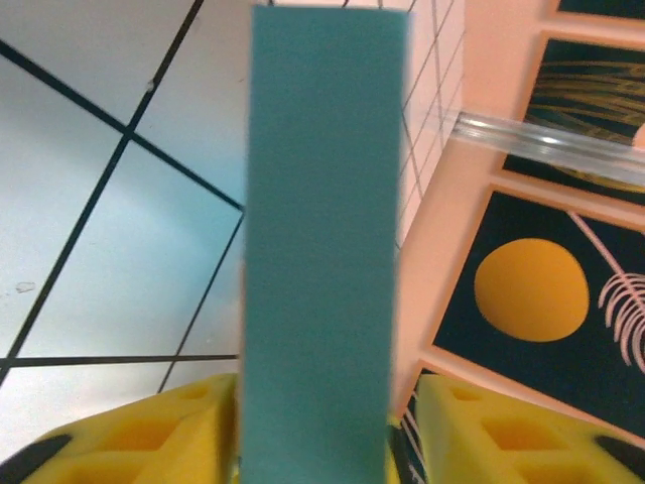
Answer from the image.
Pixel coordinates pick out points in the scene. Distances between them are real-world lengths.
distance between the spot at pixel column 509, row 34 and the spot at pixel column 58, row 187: 59.7 centimetres.
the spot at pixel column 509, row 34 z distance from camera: 54.3 centimetres.
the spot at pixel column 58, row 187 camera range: 14.4 centimetres.
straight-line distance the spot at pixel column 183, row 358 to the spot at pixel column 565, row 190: 71.5 centimetres.
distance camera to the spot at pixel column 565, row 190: 70.6 centimetres.
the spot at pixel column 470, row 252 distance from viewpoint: 72.5 centimetres.
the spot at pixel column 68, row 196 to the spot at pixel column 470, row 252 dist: 68.4 centimetres.
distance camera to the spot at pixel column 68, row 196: 14.9 centimetres.
